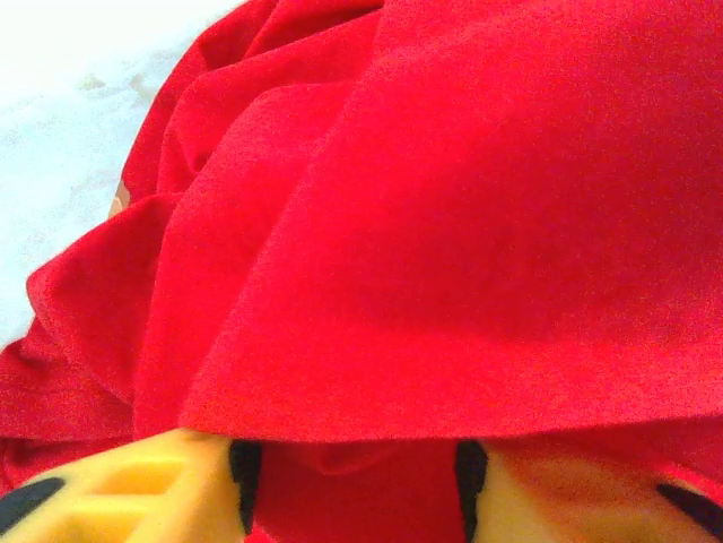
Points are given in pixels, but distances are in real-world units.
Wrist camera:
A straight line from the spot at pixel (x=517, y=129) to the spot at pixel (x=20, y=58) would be 26.0 centimetres long.
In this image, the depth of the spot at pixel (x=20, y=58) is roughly 22.2 centimetres.
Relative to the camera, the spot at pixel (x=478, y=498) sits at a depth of 7.9 centimetres.
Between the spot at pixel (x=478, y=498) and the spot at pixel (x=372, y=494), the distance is 2.1 centimetres.
